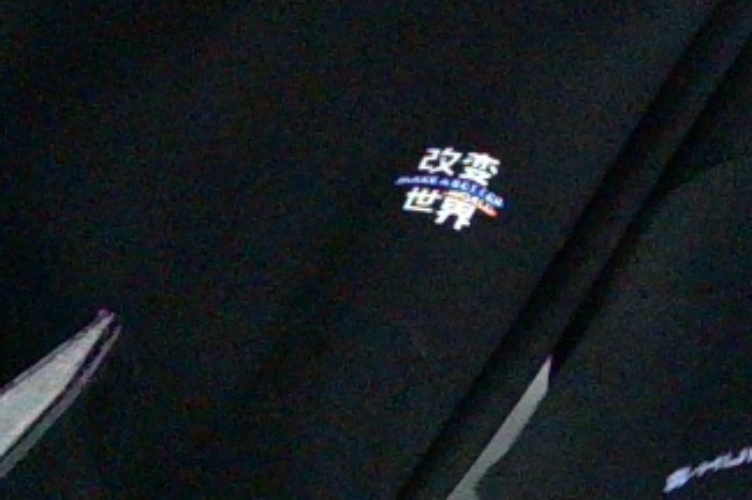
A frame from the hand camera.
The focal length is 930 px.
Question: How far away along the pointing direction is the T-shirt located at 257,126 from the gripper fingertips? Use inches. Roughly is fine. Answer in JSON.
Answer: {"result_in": 8}

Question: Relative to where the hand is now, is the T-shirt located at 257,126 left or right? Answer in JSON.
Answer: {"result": "left"}

